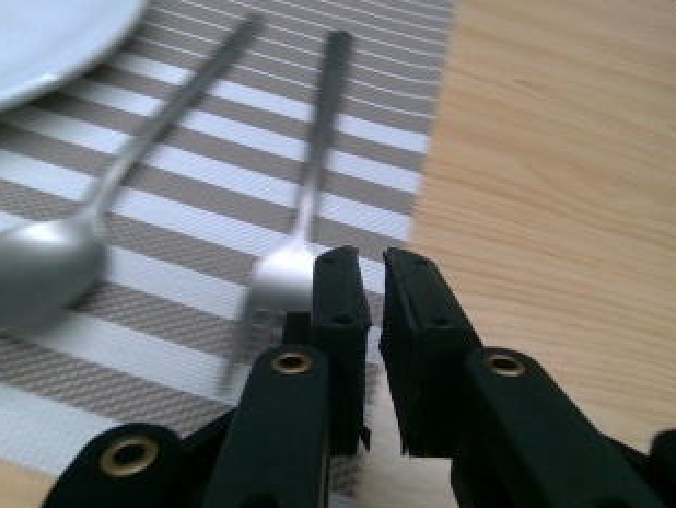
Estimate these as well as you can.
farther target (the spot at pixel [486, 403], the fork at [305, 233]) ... fork at [305, 233]
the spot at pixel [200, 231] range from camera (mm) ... 146
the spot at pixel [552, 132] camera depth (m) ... 0.208
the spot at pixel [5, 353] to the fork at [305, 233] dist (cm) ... 8.6
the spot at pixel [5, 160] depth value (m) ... 0.150
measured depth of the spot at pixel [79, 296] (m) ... 0.127
